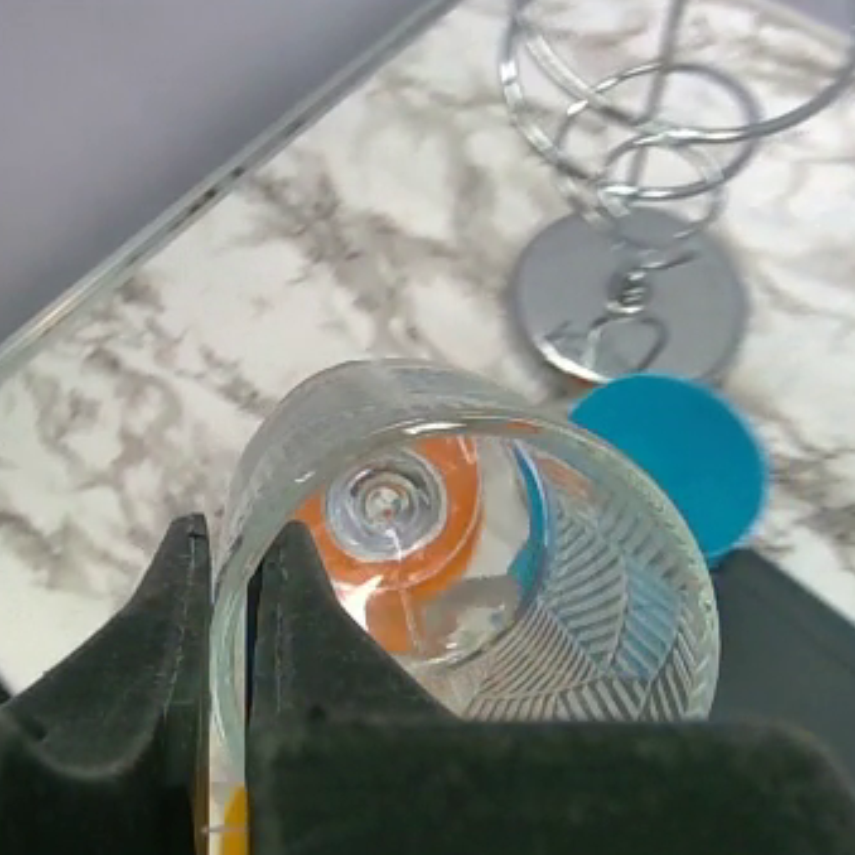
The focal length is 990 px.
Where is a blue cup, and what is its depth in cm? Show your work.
Position in the image: (674, 427)
Endpoints: (619, 380), (756, 521)
Apparent size = sqrt((756 - 619)^2 + (521 - 380)^2) = 197 px
Actual size ≈ 8.0 cm
Distance from the camera = focal length * actual size / apparent size = 990 * 8.0 / 197 = 40.2 cm
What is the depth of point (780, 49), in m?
0.71
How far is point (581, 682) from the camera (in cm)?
17.2
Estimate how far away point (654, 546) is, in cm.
16.2
